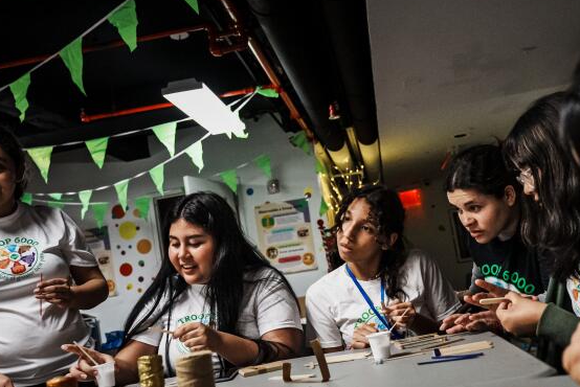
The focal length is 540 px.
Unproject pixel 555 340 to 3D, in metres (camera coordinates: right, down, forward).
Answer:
(0.68, 0.38, 1.33)

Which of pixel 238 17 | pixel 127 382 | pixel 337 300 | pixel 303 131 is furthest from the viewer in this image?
pixel 303 131

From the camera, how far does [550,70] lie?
567cm

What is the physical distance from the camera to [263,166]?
260 inches

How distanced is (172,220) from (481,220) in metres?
1.37

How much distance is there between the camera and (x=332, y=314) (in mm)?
2644

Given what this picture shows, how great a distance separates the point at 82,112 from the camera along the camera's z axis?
5949 millimetres

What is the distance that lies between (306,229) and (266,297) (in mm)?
4568

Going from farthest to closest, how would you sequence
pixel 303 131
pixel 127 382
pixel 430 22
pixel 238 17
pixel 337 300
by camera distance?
pixel 303 131 > pixel 430 22 > pixel 238 17 > pixel 337 300 > pixel 127 382

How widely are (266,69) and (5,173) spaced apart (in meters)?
2.38

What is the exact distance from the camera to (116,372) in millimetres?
2126

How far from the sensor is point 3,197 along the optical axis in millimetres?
2376

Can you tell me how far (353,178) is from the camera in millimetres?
8770

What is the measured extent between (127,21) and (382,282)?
1747 millimetres

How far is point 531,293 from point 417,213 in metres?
9.63

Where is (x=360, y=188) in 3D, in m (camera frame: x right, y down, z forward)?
(0.39, -0.02, 2.95)

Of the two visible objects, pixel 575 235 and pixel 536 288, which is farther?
pixel 536 288

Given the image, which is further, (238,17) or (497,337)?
(238,17)

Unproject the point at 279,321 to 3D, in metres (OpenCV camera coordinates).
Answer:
(-0.05, 0.55, 2.32)

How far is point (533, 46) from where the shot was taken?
4.94 metres

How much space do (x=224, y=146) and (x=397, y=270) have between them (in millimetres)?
4856

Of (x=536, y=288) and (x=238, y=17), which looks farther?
(x=238, y=17)

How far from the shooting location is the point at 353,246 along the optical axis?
8.65ft
